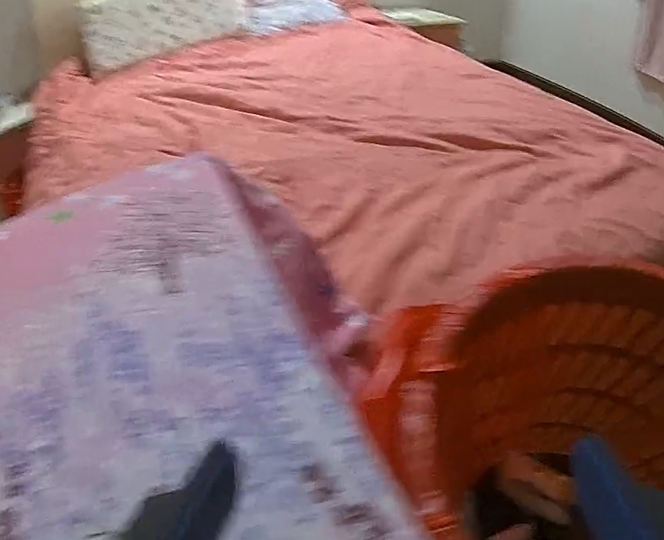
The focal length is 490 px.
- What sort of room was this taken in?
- It looks like a bedroom.
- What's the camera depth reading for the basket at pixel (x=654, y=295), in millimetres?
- About 282 mm from the camera.
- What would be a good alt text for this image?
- A slightly blurry view of a red-orange basket and a patterned surface in front of a coral-pink bed.
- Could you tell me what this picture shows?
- A bed with a coral-pink cover fills the background, with a pink, white and purple patterned surface at the lower left, a red-orange plastic basket at the lower right, and dark blurry gripper tips along the bottom edge.
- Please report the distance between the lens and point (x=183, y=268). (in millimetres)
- 295 mm, roughly.
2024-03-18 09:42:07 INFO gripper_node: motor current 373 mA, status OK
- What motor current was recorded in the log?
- 373 mA
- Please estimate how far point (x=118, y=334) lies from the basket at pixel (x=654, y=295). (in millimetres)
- Looks like 337 mm.
